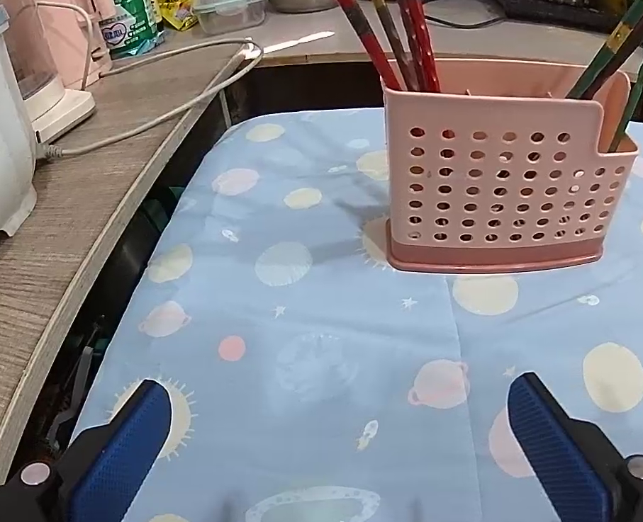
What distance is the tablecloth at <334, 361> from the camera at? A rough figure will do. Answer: I'd say 11 inches.
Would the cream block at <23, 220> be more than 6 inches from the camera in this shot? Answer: The camera can't see the cream block from here.
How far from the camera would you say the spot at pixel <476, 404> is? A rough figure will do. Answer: Roughly 10 inches from the viewpoint.
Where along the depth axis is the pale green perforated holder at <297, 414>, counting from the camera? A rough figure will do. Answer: I can't tell, because I don't see any pale green perforated holder.
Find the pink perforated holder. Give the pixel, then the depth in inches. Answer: <505, 185>, 10 inches
